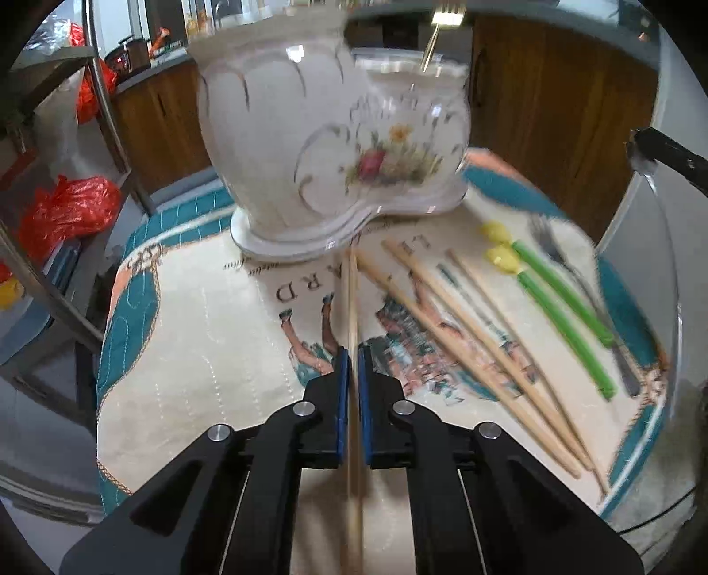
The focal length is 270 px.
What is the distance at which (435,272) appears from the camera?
17.1 cm

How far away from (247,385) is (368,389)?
0.072 metres

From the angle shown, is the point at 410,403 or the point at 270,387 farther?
the point at 270,387

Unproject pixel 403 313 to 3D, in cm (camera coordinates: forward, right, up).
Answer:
(15.2, 3.0, -1.3)

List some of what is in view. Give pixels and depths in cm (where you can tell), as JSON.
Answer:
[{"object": "gold fork", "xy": [436, 31]}, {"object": "wooden chopstick", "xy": [352, 301], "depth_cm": 15.4}, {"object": "white floral double-pot holder", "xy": [327, 132], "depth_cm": 10.9}]

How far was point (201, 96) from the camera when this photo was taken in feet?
0.298

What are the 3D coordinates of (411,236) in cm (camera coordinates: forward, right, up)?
(19.3, 4.4, 3.9)

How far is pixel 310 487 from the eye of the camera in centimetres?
9.7

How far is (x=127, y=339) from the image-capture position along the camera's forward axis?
0.145 m

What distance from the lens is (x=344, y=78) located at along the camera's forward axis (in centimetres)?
9.8

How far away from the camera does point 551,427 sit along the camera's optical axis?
101mm

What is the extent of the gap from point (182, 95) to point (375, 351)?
59.09 inches

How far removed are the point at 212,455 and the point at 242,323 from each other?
4.06 inches

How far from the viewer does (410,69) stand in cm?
10.6

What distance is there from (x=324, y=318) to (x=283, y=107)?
11.1cm

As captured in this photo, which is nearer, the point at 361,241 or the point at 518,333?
the point at 518,333

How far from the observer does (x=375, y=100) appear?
11.7 centimetres

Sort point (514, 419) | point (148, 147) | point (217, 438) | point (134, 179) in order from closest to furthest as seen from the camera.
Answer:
point (217, 438)
point (514, 419)
point (134, 179)
point (148, 147)
